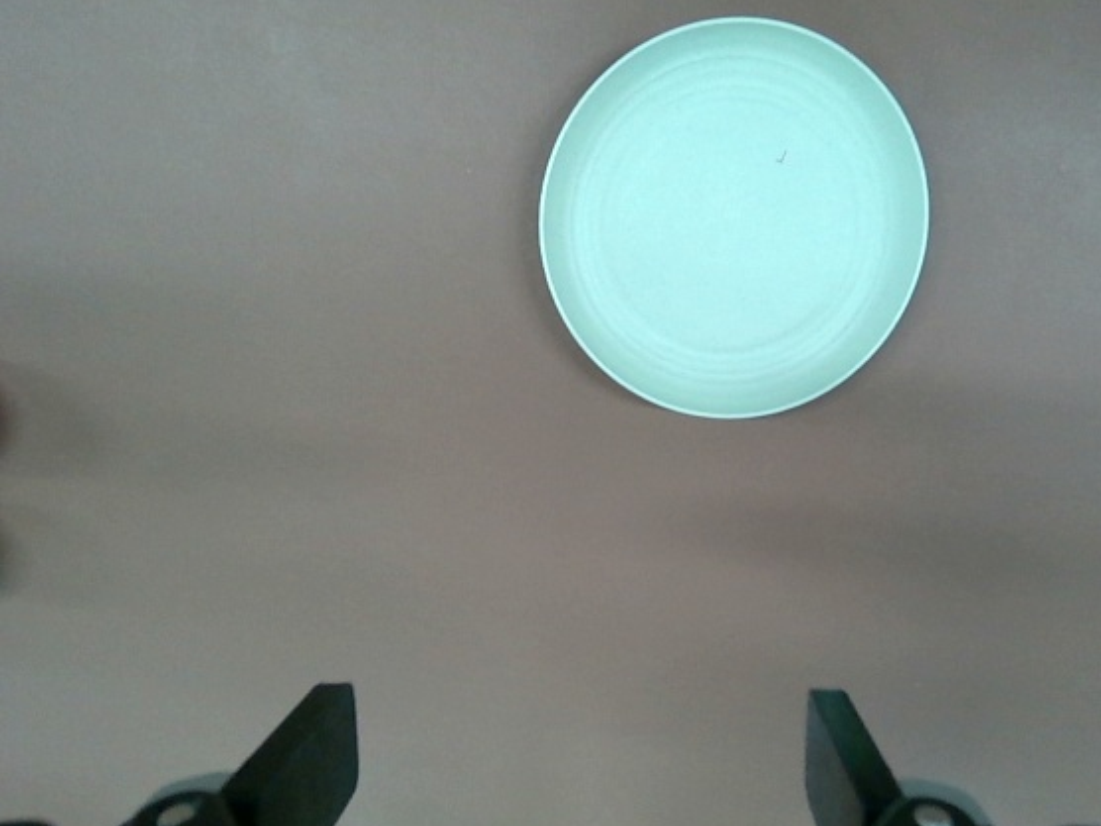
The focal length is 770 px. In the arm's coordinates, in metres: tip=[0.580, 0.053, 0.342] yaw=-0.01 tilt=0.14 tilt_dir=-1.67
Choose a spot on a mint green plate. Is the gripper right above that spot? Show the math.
Mint green plate: at (737, 191)
Where the gripper would land: (623, 387)
Offset right in the image ≈ 0.070 m
Offset up in the image ≈ 0.121 m
Image right, in the arm's axes = (cos(yaw), sin(yaw)) = (cos(-0.01), sin(-0.01)) = (1.000, -0.010)
Image up, in the arm's axes = (-sin(yaw), cos(yaw)) = (0.010, 1.000)
Move = offset right * image right + offset up * image up = 0.070 * (1.000, -0.010) + 0.121 * (0.010, 1.000) = (0.071, 0.120) m
New position = tip + move = (0.580, 0.053) + (0.071, 0.120) = (0.651, 0.173) m
Distance to move = sqrt(0.071^2 + 0.120^2) = 0.139 m
Lined up (within 0.02 m)? 0.139 >= 0.02, so no
